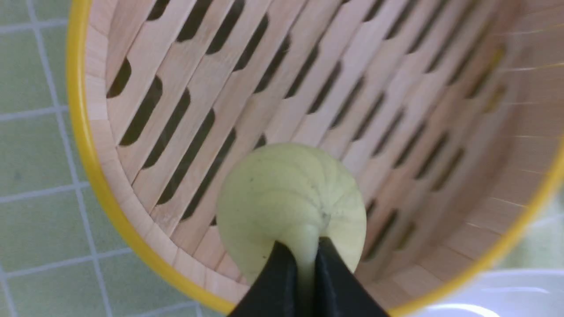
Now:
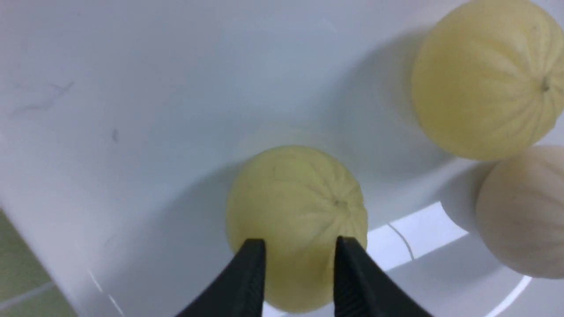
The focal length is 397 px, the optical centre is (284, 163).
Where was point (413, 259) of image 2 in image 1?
out of view
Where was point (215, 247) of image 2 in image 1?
out of view
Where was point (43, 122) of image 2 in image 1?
out of view
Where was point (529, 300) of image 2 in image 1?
out of view
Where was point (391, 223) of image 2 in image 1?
out of view
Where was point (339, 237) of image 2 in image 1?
on the gripper
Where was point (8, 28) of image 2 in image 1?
out of view
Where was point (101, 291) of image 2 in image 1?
out of view
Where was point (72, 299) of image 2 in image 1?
out of view
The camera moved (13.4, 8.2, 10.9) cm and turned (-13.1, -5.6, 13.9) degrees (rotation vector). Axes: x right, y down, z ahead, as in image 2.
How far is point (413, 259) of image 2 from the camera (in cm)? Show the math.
In image 1: out of view, so can't triangulate
Depth by eye ≈ 18.5 cm
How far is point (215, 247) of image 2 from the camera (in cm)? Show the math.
In image 1: out of view, so can't triangulate
Depth by eye ≈ 16.9 cm
